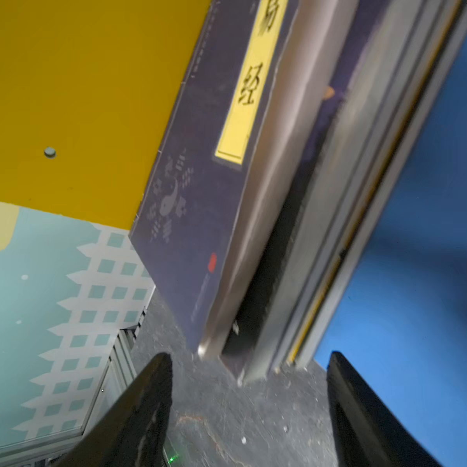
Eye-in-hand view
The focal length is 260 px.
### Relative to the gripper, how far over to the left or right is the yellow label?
right: 1.0 centimeters

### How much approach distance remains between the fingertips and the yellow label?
8.3 centimeters

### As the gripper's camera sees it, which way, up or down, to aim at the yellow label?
up

